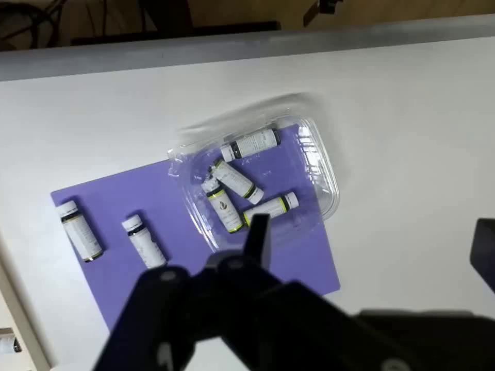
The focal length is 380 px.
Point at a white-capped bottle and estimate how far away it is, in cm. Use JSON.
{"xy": [77, 228], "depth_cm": 46.6}
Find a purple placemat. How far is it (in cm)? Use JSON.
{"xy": [139, 191], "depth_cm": 49.5}
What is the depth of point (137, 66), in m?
0.473
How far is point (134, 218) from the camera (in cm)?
48.5
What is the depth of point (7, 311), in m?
0.463
